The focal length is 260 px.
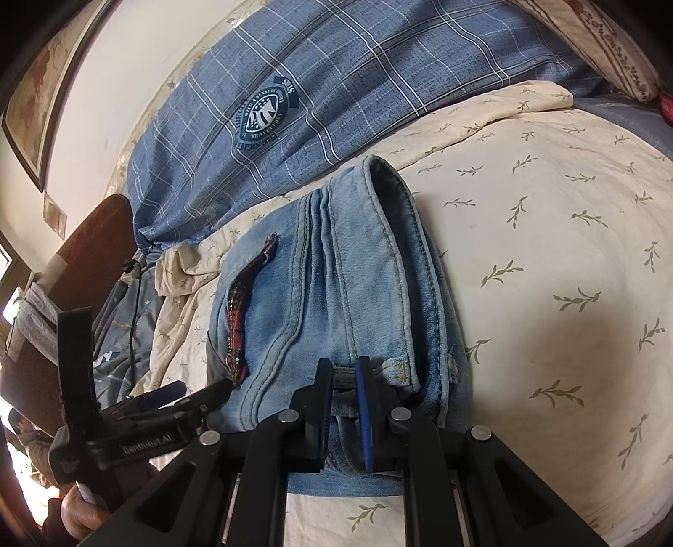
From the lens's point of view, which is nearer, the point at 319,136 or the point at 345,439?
the point at 345,439

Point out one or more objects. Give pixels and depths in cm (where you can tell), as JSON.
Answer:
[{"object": "jeans", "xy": [349, 286], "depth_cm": 14.3}, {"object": "brown headboard", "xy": [84, 261]}]

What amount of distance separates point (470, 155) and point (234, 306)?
0.25 m

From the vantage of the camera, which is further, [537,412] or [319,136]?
[319,136]

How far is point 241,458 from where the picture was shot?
0.209 ft

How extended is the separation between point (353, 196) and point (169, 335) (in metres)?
0.47

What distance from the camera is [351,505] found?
0.353 feet

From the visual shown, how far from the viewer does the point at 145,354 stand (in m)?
0.40

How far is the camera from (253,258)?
0.606ft

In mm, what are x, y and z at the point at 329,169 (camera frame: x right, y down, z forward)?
(-20, -207, 385)

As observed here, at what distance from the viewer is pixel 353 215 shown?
15.3 cm

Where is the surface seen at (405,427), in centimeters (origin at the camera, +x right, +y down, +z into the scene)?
(2.0, 4.1, 7.2)

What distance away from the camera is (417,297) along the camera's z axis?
0.13 meters

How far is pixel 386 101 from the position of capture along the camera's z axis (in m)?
0.30

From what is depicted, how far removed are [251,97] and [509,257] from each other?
0.52 meters

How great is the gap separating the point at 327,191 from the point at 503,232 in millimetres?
126

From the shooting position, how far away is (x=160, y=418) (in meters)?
0.12

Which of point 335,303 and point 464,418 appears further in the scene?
point 335,303
